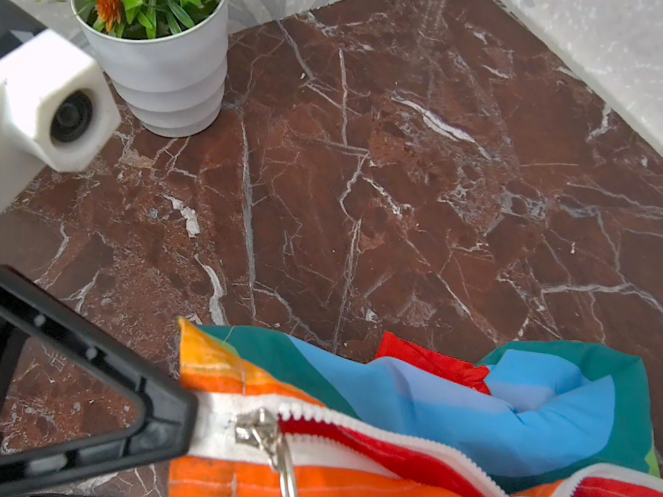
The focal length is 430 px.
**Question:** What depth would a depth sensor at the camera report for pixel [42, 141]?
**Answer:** The camera is separated from pixel [42, 141] by 131 mm.

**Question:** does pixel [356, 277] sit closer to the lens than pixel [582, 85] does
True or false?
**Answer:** true

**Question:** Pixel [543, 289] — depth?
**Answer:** Pixel [543, 289] appears at a camera distance of 394 mm.

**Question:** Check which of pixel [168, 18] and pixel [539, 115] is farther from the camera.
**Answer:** Of pixel [168, 18] and pixel [539, 115], the more distant from the viewpoint is pixel [539, 115].

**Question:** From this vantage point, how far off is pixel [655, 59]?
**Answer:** The camera depth at pixel [655, 59] is 507 mm.

